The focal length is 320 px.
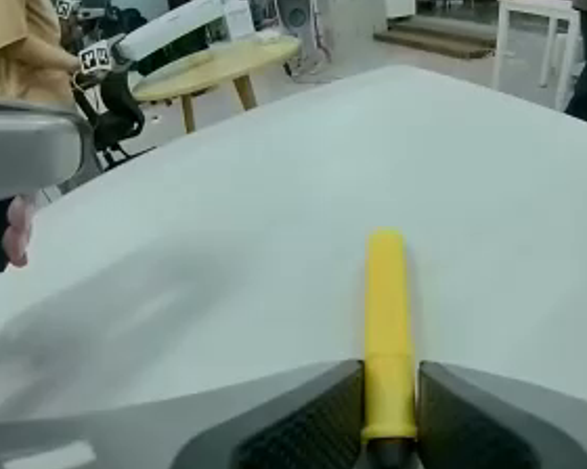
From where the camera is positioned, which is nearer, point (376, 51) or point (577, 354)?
point (577, 354)

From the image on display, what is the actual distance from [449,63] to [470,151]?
10.723ft

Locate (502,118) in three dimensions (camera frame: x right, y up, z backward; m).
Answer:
(0.183, 0.107, -0.230)

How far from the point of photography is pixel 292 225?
0.208 m

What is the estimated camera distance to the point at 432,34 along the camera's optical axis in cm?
319.0

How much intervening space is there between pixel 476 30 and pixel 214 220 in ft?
14.460

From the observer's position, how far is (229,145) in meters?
0.305

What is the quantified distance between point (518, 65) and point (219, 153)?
3.398 meters

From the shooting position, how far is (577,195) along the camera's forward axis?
0.152 m

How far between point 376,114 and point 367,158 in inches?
3.01

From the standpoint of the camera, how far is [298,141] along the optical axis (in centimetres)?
28.0

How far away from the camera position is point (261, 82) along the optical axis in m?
3.243

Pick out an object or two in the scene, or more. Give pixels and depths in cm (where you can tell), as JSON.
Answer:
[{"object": "table", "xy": [567, 193], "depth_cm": 15.6}, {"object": "screwdriver", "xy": [388, 329]}]

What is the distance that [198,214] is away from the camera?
0.795ft

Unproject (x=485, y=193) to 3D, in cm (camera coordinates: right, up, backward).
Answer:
(12.4, 2.6, -17.9)

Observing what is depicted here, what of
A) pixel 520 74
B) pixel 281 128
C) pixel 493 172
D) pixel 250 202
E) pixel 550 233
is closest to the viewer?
pixel 550 233

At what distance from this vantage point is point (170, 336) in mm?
178

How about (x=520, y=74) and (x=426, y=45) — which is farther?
(x=426, y=45)
